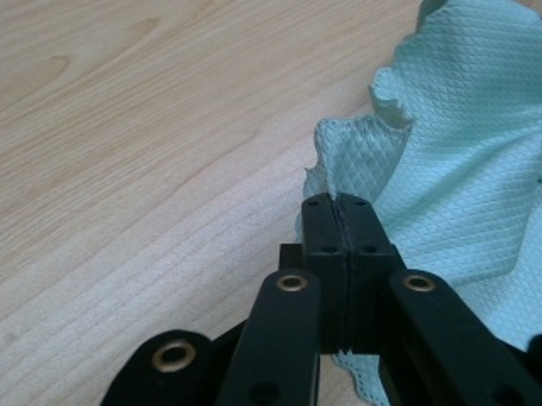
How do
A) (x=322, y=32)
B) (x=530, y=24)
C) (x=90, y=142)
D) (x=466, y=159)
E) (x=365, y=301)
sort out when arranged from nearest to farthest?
(x=365, y=301) → (x=530, y=24) → (x=466, y=159) → (x=90, y=142) → (x=322, y=32)

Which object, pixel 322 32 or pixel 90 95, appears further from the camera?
pixel 322 32

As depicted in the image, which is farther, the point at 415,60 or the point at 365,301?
the point at 415,60

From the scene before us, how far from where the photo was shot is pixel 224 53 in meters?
0.196

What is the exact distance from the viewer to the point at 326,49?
19.9 cm

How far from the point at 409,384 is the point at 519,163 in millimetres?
115

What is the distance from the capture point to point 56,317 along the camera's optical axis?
0.134 metres

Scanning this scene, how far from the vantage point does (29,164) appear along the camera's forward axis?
16.2 cm

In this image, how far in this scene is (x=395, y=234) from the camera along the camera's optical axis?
4.71 inches

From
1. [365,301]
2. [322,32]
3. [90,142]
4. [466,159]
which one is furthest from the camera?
[322,32]

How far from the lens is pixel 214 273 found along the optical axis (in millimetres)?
142

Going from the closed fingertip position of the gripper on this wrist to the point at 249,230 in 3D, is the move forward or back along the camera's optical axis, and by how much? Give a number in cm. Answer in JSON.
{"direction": "forward", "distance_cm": 3.7}

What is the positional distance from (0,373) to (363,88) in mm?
188

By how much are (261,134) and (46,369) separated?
4.75 inches

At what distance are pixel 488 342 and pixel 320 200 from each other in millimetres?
55

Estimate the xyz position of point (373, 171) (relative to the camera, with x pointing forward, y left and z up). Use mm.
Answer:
(114, -32, 10)

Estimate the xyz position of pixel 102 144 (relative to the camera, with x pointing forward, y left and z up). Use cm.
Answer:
(16.8, 7.4, 2.6)

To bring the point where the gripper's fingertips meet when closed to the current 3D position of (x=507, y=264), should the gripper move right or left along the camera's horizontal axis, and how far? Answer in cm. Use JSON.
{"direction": "right", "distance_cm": 6.1}

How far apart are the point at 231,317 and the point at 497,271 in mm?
93

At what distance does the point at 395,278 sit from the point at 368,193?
5.1 cm

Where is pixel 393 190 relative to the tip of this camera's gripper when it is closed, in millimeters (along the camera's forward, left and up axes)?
(22, -28, 12)

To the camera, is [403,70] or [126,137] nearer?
[403,70]

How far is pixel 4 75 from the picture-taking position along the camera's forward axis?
185 millimetres

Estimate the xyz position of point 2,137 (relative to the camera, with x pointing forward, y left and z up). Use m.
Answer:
(0.168, 0.117, 0.029)

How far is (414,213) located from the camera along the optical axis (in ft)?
0.411

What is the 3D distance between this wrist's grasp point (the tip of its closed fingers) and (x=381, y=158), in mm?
27

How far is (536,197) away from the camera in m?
0.157
